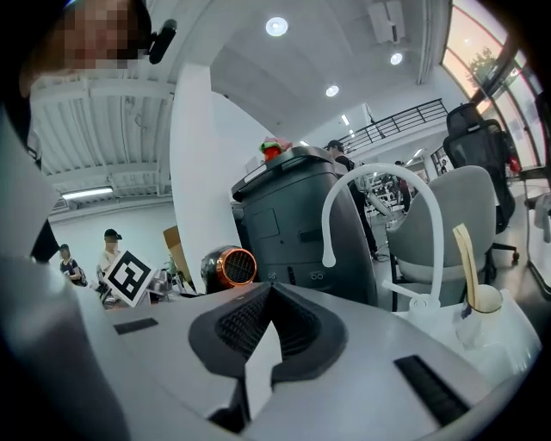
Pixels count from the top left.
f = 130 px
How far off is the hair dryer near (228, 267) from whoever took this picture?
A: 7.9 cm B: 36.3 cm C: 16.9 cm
C
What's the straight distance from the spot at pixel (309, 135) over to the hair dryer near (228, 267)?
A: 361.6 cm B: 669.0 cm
B
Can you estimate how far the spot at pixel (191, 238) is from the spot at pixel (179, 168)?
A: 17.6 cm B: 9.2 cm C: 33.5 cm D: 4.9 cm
C
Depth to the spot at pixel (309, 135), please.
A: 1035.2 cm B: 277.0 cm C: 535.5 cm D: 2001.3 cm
C
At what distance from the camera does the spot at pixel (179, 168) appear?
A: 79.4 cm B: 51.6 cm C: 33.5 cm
B
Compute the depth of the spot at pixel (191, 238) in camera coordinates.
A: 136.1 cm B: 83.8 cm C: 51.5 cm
C
